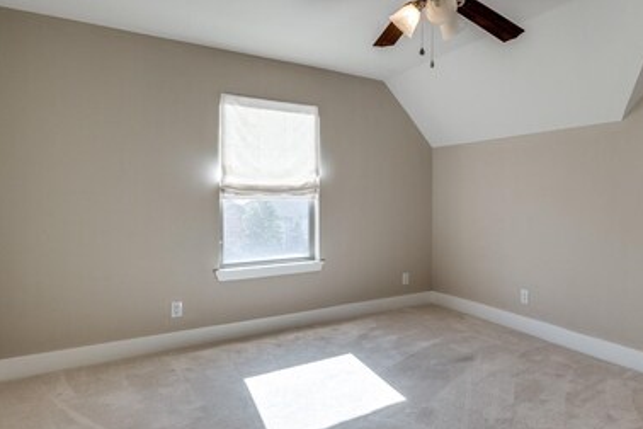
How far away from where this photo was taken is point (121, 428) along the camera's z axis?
8.41ft

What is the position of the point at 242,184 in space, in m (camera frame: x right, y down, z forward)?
(-0.62, -0.26, 3.93)

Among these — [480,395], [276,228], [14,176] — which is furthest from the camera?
[276,228]

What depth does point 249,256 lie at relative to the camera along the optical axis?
4062 millimetres

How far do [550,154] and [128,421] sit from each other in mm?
3411

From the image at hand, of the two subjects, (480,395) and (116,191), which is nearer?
(480,395)

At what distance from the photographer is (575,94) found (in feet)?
9.56

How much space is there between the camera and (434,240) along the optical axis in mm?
4778

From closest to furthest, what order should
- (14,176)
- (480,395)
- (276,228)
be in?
1. (480,395)
2. (14,176)
3. (276,228)

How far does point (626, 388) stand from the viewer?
247 centimetres

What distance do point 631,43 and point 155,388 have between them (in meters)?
3.66

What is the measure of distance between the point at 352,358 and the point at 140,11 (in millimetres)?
2822

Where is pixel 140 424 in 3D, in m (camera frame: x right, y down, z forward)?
(-0.91, 1.10, 2.58)

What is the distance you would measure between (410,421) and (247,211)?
7.58 feet

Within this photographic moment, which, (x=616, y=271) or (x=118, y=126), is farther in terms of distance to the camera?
(x=118, y=126)

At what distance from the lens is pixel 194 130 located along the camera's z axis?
3769mm

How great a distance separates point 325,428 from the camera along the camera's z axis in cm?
236

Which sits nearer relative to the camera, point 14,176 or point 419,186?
point 14,176

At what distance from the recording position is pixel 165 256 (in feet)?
12.2

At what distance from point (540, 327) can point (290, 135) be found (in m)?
2.78

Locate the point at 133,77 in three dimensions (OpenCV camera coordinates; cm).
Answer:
(-136, -104, 360)

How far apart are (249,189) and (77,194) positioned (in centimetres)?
119

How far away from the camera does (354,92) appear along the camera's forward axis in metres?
4.34
